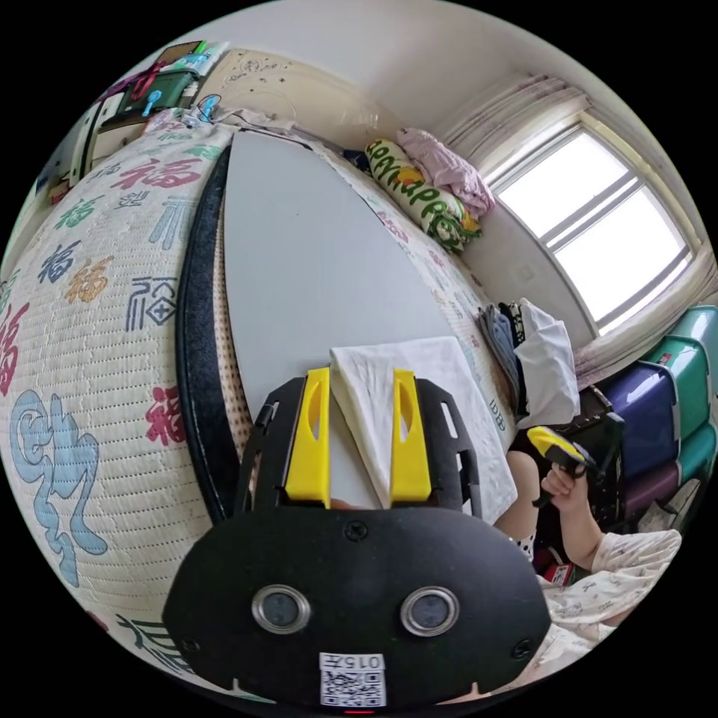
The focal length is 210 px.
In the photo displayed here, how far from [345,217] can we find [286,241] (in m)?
0.365

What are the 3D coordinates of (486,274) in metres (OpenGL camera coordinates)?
(1.303, 0.950, -1.837)

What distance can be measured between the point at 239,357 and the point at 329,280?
0.254 metres

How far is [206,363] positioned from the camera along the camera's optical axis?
217 mm

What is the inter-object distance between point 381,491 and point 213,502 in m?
0.215

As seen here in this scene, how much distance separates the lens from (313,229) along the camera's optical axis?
0.470 meters

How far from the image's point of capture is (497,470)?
424 millimetres

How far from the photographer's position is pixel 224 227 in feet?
1.001

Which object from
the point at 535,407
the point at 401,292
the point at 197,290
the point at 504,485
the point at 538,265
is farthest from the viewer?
the point at 538,265

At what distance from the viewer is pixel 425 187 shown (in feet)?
4.345

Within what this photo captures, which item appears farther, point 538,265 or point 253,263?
point 538,265

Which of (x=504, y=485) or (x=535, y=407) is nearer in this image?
(x=504, y=485)

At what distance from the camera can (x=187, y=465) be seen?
0.546ft

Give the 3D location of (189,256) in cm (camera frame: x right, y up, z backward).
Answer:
(-28.5, 18.3, -25.0)

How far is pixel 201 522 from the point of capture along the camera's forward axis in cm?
14.6

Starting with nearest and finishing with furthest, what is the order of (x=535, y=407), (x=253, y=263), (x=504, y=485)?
(x=253, y=263)
(x=504, y=485)
(x=535, y=407)

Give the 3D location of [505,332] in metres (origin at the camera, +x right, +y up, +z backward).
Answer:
(0.726, 0.171, -0.900)

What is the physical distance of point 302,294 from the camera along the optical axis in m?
0.349

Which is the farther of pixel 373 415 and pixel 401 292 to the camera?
pixel 401 292

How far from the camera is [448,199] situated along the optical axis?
4.301ft

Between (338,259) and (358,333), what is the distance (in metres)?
0.212

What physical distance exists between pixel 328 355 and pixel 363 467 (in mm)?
175

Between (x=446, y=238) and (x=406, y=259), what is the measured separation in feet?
4.472
